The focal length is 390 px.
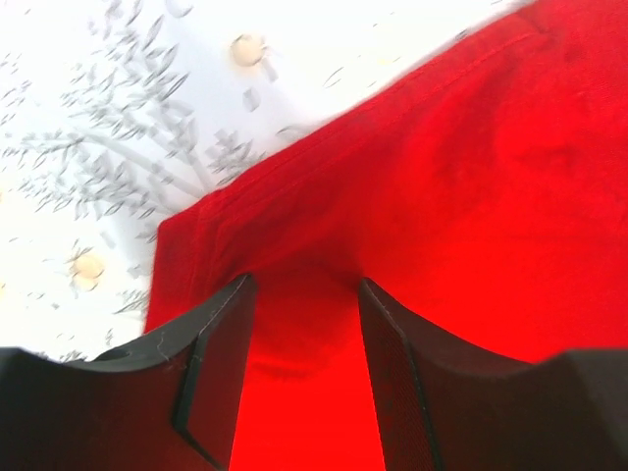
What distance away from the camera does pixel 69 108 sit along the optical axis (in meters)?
0.120

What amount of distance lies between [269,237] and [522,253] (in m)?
0.098

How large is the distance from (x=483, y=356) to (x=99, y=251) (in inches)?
5.17

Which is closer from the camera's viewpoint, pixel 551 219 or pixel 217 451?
pixel 217 451

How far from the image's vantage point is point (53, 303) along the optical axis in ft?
0.494

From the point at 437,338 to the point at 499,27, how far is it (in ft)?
0.316

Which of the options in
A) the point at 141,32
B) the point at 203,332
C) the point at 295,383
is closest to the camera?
the point at 203,332

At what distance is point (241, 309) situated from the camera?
12.3cm

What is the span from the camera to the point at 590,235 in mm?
147

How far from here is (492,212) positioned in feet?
0.464

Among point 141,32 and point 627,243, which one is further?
point 627,243

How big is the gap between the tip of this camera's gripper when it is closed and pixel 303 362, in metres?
0.037

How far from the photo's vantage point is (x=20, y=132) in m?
0.122

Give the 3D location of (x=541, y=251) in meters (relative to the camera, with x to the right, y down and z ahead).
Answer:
(0.092, 0.005, 0.149)

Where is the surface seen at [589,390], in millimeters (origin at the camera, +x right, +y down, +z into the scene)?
(23, 12, 31)

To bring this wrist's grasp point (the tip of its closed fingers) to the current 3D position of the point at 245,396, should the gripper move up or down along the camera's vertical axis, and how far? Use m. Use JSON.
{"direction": "down", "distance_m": 0.050}

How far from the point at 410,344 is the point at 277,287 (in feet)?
0.248

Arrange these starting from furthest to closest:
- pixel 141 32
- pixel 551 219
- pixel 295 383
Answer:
pixel 295 383 > pixel 551 219 > pixel 141 32

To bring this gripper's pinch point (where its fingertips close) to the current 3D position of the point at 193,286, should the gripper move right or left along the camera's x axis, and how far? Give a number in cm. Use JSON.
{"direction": "left", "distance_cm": 4.1}

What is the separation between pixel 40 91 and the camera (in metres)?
0.117

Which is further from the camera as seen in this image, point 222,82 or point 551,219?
point 551,219

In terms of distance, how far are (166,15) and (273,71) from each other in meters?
0.034

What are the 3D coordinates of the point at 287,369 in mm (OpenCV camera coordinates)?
(-8, 55, 163)

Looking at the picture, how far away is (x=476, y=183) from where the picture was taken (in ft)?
0.447

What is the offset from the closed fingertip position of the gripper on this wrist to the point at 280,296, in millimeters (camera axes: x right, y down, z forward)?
(-9, 4, 1)

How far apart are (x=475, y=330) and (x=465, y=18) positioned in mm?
117

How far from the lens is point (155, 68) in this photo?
116mm
